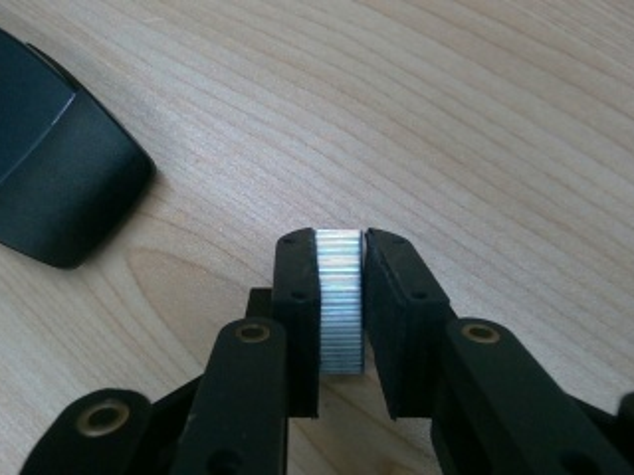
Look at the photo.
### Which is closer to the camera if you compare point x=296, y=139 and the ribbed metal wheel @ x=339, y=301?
The ribbed metal wheel @ x=339, y=301

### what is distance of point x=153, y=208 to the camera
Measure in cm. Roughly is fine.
About 12 centimeters

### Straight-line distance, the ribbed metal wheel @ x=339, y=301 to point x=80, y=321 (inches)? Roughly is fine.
About 3 inches

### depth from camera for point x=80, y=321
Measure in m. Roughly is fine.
About 0.12 meters

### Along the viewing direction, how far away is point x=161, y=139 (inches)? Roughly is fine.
About 5 inches

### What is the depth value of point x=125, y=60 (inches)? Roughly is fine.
About 5 inches

